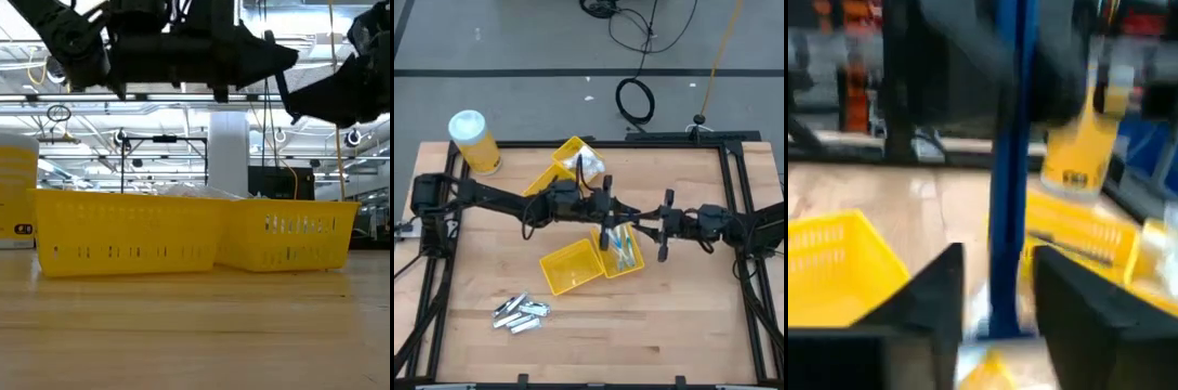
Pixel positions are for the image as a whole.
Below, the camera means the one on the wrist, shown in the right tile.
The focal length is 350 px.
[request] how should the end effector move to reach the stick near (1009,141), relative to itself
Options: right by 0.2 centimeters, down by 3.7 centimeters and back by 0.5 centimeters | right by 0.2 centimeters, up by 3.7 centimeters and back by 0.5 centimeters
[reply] right by 0.2 centimeters, up by 3.7 centimeters and back by 0.5 centimeters
